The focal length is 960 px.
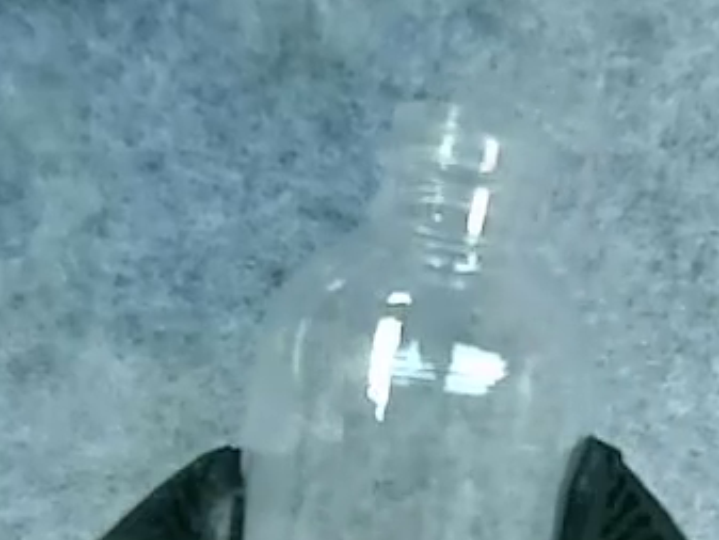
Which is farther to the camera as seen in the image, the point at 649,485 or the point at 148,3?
the point at 649,485

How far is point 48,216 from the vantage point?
0.447 feet

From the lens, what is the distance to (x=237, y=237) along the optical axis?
0.137 m

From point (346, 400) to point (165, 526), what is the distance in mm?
36

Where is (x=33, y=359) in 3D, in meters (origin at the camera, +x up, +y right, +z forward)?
(-0.013, -0.047, 0.143)

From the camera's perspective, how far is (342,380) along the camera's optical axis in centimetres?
13.4

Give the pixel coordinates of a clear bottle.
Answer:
[425,353]

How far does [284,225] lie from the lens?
0.449 ft

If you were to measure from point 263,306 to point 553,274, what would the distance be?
0.139 ft

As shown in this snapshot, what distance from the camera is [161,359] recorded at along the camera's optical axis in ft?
0.469

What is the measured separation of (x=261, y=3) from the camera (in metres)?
0.127

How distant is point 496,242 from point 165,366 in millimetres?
52

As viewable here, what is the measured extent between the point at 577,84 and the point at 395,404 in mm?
51

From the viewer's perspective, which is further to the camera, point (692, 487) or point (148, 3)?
point (692, 487)

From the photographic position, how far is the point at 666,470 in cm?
14.9

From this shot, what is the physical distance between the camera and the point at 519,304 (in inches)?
5.25

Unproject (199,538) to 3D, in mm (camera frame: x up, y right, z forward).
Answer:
(-29, -17, 106)
